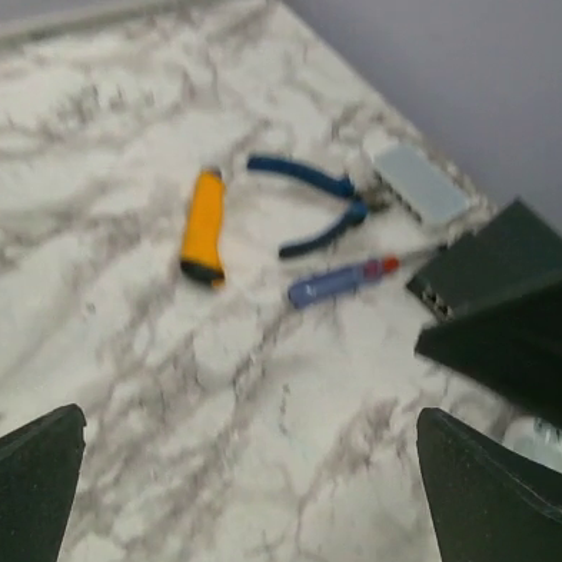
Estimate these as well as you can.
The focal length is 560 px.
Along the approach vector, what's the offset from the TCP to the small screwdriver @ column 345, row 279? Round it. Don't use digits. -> twenty-nine centimetres
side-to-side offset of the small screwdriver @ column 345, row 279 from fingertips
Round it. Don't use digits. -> right seven centimetres
